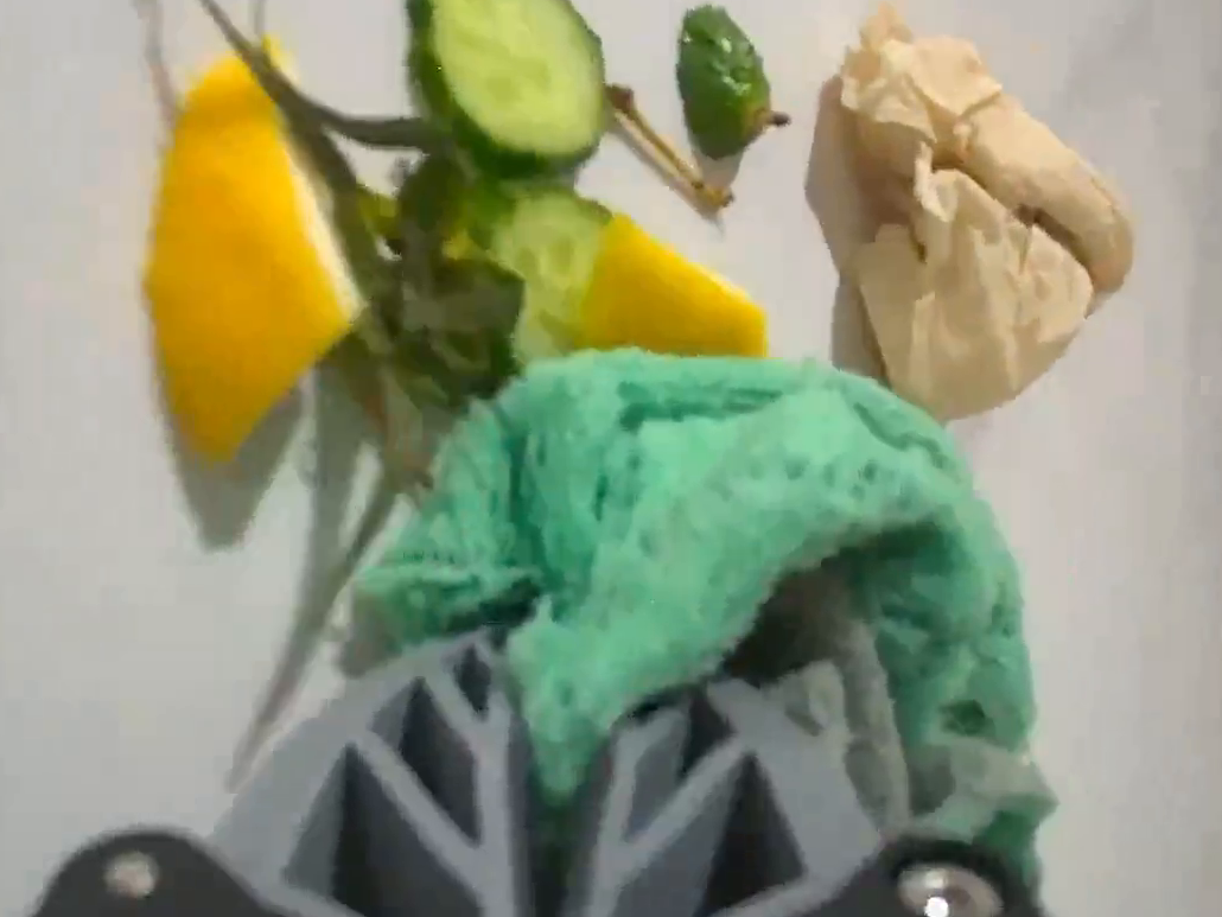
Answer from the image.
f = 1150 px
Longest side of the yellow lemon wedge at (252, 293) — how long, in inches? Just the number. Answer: 1.0
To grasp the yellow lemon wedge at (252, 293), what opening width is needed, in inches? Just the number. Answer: 0.6
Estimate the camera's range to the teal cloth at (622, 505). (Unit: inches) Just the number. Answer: 4.3
